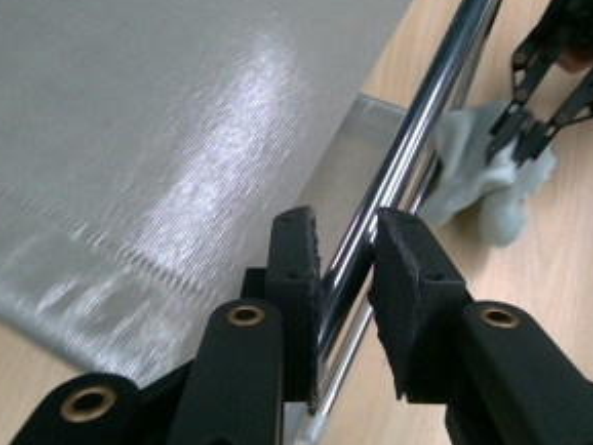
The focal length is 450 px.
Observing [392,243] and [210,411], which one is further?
[392,243]

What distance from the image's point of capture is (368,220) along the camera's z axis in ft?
0.364

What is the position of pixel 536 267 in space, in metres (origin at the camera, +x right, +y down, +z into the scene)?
(0.171, 0.032, 0.312)

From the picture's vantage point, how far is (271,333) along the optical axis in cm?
6.7

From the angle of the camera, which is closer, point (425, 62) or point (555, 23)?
point (555, 23)

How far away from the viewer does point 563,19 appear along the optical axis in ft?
0.830

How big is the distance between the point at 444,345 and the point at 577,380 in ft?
0.077

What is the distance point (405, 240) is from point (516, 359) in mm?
34

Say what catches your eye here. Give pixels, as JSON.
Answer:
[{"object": "metal frame rail", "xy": [425, 124]}]

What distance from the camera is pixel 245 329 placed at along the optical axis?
6.8cm

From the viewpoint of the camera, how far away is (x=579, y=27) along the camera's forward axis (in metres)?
0.251

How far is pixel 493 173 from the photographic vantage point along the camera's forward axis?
272 millimetres

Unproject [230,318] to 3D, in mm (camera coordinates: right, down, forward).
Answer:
(-10, 15, 70)

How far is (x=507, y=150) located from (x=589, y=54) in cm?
7.8

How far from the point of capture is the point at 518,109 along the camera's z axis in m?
0.276

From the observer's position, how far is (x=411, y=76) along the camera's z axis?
39.6 cm

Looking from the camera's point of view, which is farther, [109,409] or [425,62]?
[425,62]

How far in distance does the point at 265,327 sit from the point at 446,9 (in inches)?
18.06
